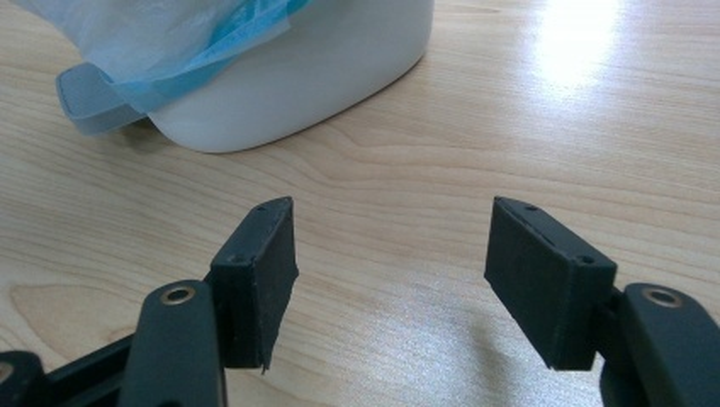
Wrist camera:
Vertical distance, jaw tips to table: 0.03 meters
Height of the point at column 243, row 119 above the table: 0.02 meters
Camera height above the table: 0.12 meters
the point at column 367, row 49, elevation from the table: 0.03 meters
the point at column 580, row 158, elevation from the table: 0.00 meters
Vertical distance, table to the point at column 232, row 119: 0.02 meters
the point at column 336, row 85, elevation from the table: 0.02 meters
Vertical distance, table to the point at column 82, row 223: 0.00 meters
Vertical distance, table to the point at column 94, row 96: 0.03 meters
